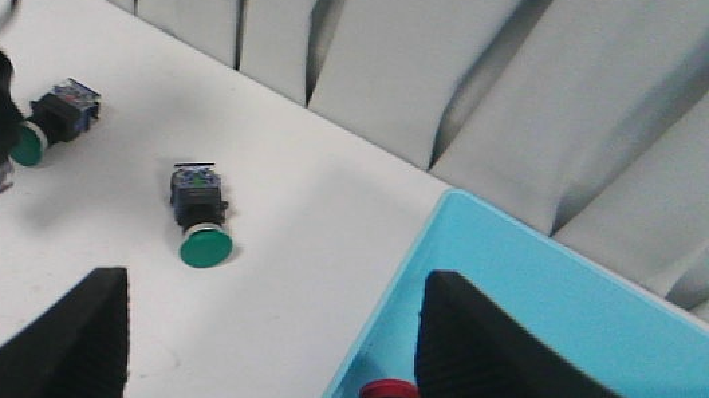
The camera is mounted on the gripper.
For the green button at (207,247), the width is 36 millimetres.
